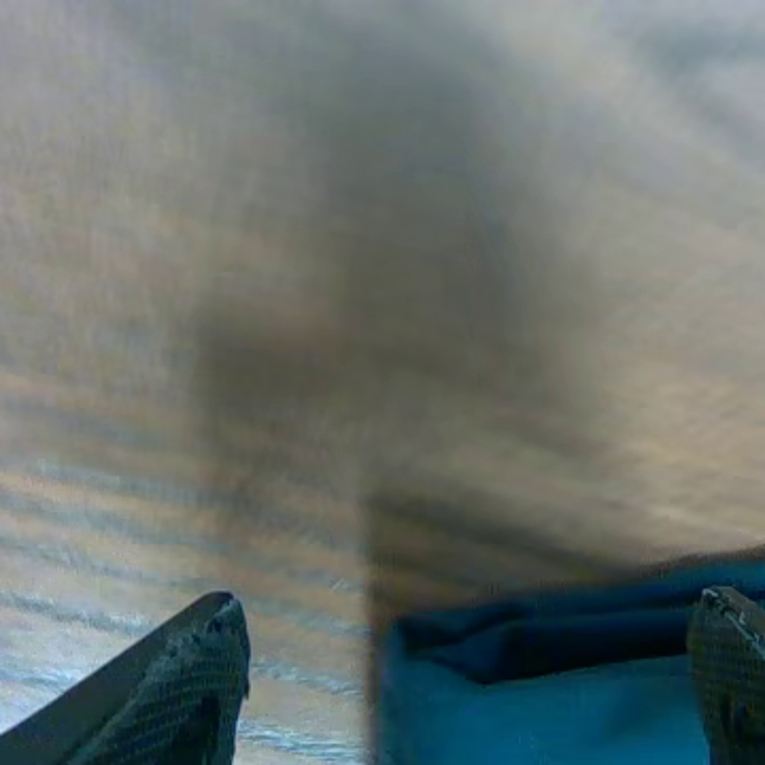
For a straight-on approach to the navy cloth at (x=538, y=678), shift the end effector 19 millimeters to the right and 78 millimeters down.
